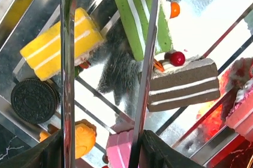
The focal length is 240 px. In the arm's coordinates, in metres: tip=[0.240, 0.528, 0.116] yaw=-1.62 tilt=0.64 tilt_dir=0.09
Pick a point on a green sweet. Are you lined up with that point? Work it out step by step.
Green sweet: at (139, 9)
Where the gripper would land if lowered vertically: (114, 101)
Error right in the picture ≈ 0.022 m
Error up in the picture ≈ 0.081 m
Picture right, in the arm's axes = (cos(yaw), sin(yaw)) = (cos(-1.62), sin(-1.62)) = (-0.049, -0.999)
Picture up, in the arm's axes = (-sin(yaw), cos(yaw)) = (0.999, -0.049)
Move = error right × picture right + error up × picture up = 0.022 × (-0.049, -0.999) + 0.081 × (0.999, -0.049) = (0.080, -0.026) m
New position = tip + move = (0.240, 0.528) + (0.080, -0.026) = (0.320, 0.502) m
Length of the move = √(0.080² + (-0.026)²) = 0.084 m
Lined up (within 0.02 m)? 0.084 ≥ 0.02, so no
